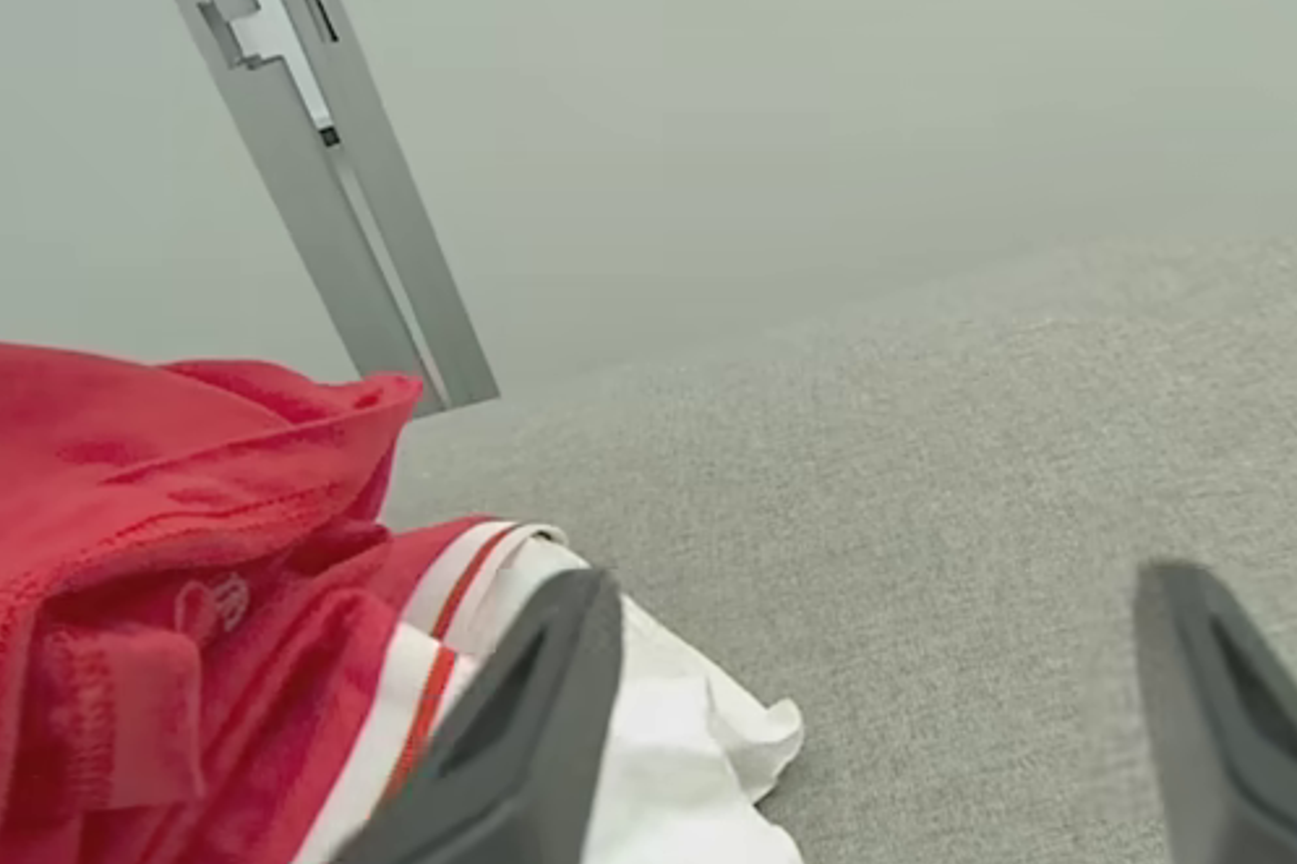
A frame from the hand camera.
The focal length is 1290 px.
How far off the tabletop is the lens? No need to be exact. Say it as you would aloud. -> Nineteen centimetres
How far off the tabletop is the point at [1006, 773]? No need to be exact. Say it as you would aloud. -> Zero centimetres
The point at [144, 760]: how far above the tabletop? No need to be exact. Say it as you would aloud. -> Eight centimetres
